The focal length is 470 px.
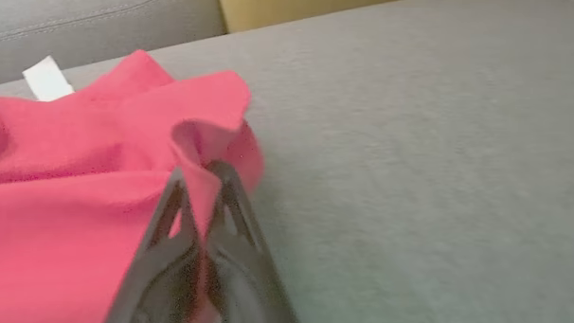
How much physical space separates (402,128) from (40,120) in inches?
7.41

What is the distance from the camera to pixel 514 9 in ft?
1.219

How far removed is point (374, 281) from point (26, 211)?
5.62 inches

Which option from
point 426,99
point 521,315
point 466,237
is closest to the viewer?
point 521,315

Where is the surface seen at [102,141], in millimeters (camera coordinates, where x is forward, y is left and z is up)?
(189, 78, 8)

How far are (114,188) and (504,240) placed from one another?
16.8cm

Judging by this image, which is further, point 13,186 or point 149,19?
point 149,19

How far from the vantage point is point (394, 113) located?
0.279 metres

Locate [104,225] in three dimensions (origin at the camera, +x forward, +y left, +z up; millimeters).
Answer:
(156, 63, -23)

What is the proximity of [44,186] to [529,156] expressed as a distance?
22.8cm

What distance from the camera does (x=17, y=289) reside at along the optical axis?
14.5 centimetres

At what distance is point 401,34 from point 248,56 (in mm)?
108

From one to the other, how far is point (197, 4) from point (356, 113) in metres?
0.316

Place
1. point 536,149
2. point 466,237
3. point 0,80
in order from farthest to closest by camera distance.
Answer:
point 0,80 > point 536,149 > point 466,237

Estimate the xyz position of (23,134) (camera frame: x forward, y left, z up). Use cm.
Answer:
(18.7, 11.4, 1.2)

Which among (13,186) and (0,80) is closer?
(13,186)

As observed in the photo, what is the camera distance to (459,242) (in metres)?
0.222

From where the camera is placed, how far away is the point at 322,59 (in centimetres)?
32.3

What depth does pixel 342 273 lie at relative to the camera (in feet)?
0.693

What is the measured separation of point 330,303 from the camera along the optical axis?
0.202 meters

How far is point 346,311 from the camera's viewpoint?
200mm

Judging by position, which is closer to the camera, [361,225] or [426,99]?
[361,225]

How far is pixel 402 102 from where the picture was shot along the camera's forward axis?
287 mm
